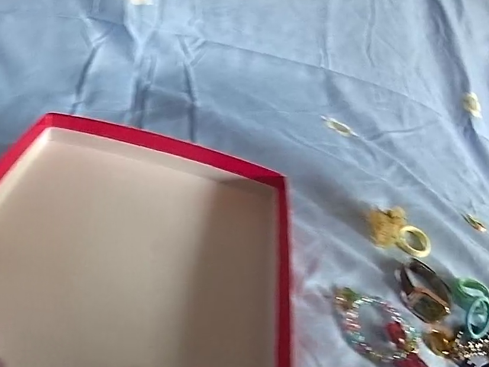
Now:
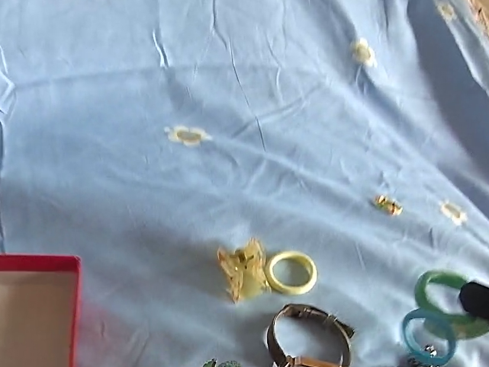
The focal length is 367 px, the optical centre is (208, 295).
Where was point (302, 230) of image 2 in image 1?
[423, 216]
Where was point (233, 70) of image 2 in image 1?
[375, 89]
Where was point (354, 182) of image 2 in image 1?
[452, 201]
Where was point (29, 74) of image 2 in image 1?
[219, 36]
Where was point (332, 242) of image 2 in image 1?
[440, 231]
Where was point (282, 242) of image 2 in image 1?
[409, 219]
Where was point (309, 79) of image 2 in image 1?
[429, 114]
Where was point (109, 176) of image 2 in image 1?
[287, 135]
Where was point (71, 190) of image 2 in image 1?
[259, 134]
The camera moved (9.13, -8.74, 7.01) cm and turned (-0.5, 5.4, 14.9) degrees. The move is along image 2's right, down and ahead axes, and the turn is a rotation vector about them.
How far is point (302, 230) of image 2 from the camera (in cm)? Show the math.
Same point in image 1: (423, 216)
Lens distortion: too large to triangulate
Depth by eye ≈ 28.4 cm
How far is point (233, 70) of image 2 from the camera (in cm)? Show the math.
Same point in image 1: (375, 89)
Lens distortion: too large to triangulate
Depth by eye ≈ 40.3 cm
